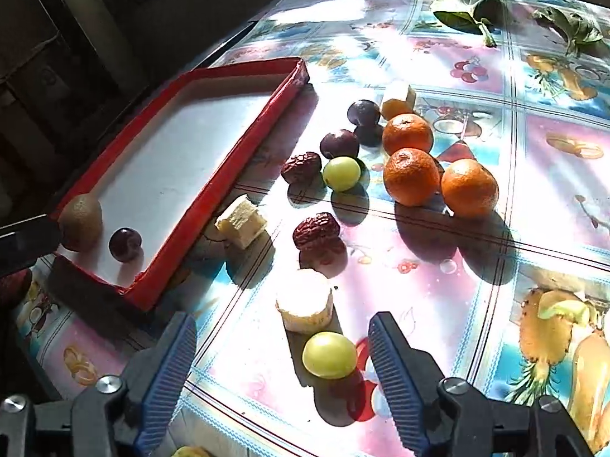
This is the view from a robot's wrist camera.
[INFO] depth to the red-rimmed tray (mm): 329
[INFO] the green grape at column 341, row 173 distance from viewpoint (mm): 226
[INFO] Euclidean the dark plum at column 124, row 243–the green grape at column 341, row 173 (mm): 171
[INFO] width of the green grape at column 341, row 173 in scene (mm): 25
